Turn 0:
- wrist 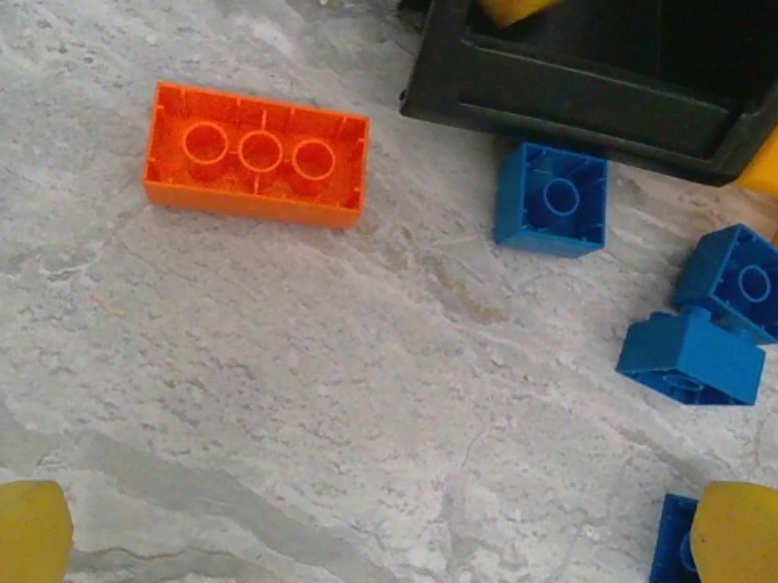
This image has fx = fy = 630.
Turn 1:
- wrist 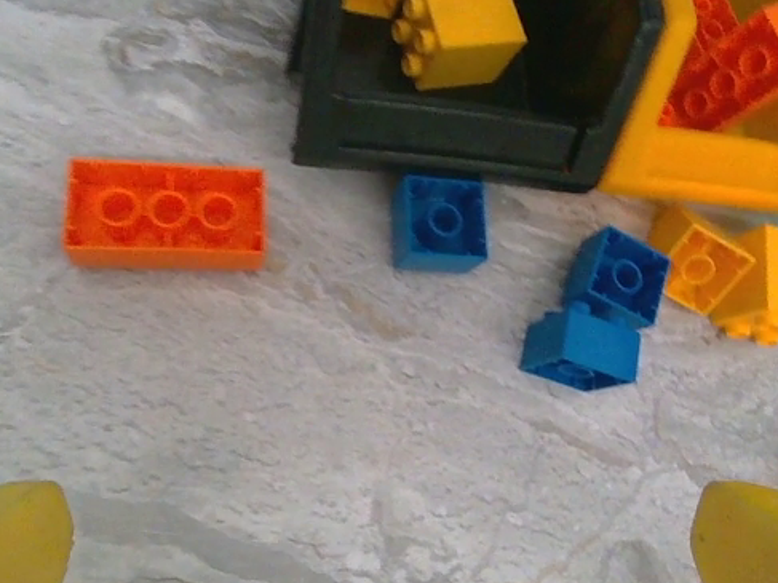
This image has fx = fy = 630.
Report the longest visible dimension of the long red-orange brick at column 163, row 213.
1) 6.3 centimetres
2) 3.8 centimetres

1

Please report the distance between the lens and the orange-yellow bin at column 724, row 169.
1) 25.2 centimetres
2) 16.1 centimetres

1

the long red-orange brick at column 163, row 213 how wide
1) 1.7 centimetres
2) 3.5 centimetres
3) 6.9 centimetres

2

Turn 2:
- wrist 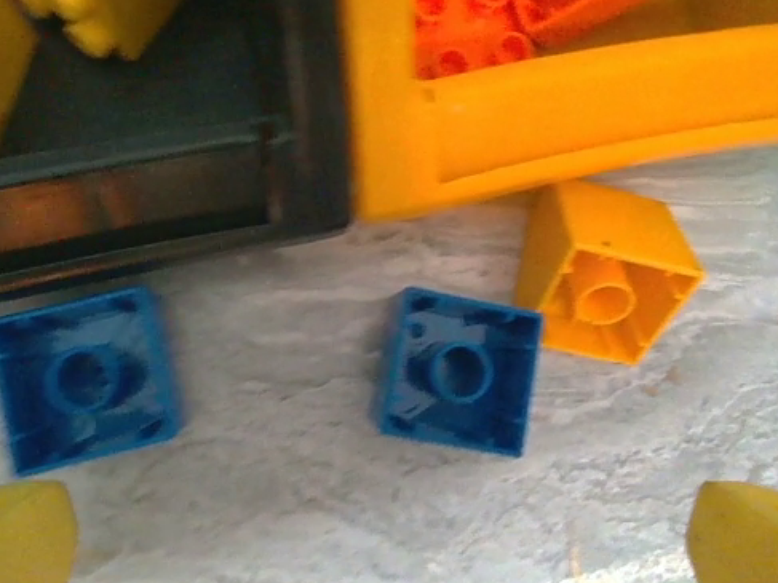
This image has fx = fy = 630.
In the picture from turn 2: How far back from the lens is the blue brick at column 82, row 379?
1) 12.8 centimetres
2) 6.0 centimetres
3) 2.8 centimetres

1

